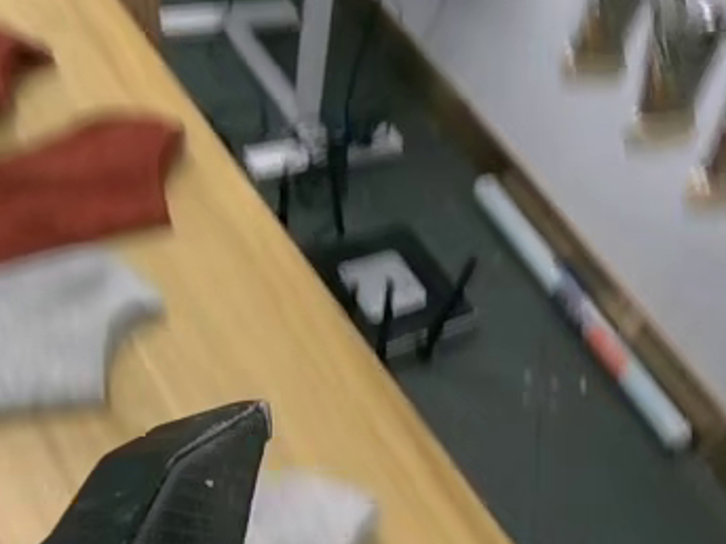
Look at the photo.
Question: What's the distance from my viewpoint to the spot at pixel (691, 41)?
Answer: From the viewpoint of this photo, the spot at pixel (691, 41) is 242 millimetres away.

Question: Which is closer: the spot at pixel (64, 76), the spot at pixel (330, 327)?
Answer: Looking at the spot at pixel (64, 76) and the spot at pixel (330, 327), the camera sits closer to the spot at pixel (330, 327).

Question: In this picture, how far from the camera is the spot at pixel (674, 87)?
Answer: From the viewpoint of this photo, the spot at pixel (674, 87) is 252 millimetres away.

Question: Determine whether the spot at pixel (55, 308) is located at a distance greater than 200 millimetres from the camera. (yes/no)
Answer: yes

Question: camera to the spot at pixel (218, 445) longer than camera to the spot at pixel (292, 467)? (yes/no)
Answer: no

Question: distance from the spot at pixel (691, 41) to the spot at pixel (218, 445)?
Answer: The segment joining the spot at pixel (691, 41) and the spot at pixel (218, 445) has a length of 211 millimetres.

Question: I'm wondering how far the spot at pixel (292, 467) is from the spot at pixel (674, 87).
Answer: The Euclidean distance from the spot at pixel (674, 87) to the spot at pixel (292, 467) measures 231 millimetres.

